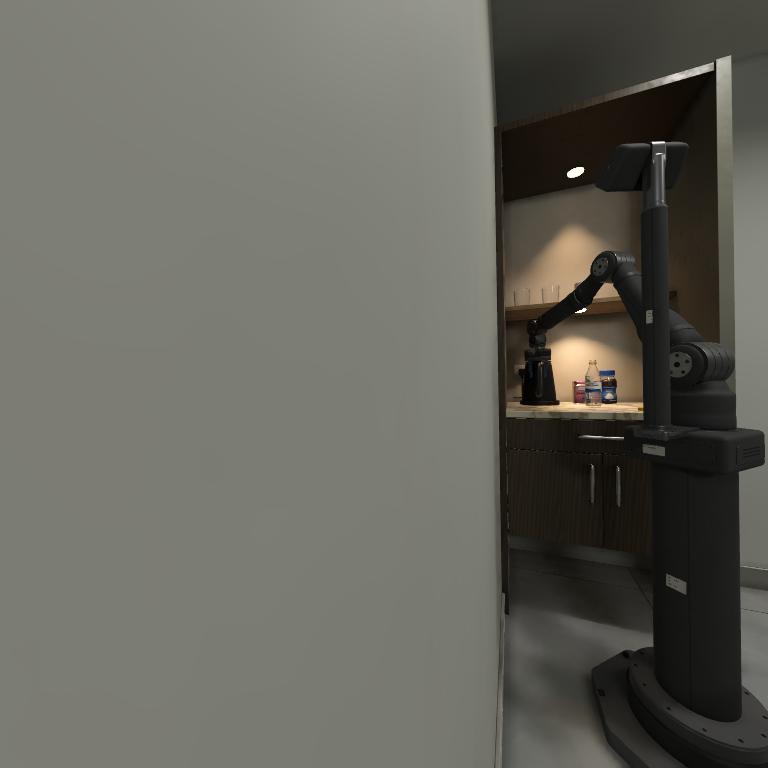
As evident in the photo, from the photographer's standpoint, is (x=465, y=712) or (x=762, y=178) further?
(x=762, y=178)

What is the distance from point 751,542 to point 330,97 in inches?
93.22

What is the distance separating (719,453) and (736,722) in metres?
0.677

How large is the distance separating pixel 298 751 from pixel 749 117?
2.570 m

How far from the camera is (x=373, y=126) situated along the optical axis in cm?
12.5

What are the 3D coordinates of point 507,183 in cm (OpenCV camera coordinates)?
(64.9, -105.3, 167.5)

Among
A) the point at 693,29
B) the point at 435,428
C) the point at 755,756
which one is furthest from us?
the point at 693,29

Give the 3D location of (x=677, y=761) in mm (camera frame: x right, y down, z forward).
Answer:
(718, 924, 780)

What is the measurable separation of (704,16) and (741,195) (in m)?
0.739

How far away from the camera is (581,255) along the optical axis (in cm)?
171.4

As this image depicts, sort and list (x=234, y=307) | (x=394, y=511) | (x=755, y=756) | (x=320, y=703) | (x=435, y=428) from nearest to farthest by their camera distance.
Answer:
(x=234, y=307)
(x=320, y=703)
(x=394, y=511)
(x=435, y=428)
(x=755, y=756)

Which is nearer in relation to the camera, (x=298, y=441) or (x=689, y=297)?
(x=298, y=441)

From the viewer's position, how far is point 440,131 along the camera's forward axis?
0.251 m

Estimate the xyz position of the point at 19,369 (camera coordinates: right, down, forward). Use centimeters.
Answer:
(-3.9, -0.2, 3.4)

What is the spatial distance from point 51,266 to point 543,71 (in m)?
2.232

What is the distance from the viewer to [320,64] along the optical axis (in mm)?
90

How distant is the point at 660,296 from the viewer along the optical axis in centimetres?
77.1

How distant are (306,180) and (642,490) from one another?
1509 millimetres

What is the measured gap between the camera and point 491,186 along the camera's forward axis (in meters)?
1.050

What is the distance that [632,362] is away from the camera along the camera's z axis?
5.369 feet

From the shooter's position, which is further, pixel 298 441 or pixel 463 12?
pixel 463 12

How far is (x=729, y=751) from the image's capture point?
0.732 m

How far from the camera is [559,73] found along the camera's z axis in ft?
5.006
